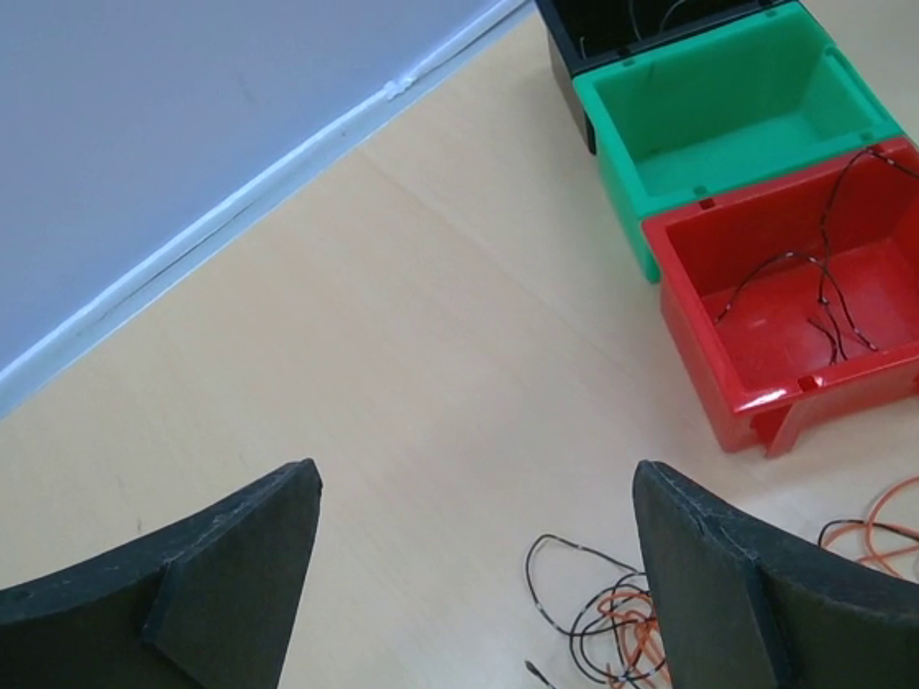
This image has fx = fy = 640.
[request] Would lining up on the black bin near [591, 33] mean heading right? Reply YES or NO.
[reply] YES
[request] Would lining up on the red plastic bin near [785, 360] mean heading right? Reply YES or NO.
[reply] YES
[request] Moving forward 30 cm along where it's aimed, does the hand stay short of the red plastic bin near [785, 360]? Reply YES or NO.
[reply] NO
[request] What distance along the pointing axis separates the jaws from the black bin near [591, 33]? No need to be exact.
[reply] For the fingertips to be even with the black bin near [591, 33], the arm must advance 43 cm.
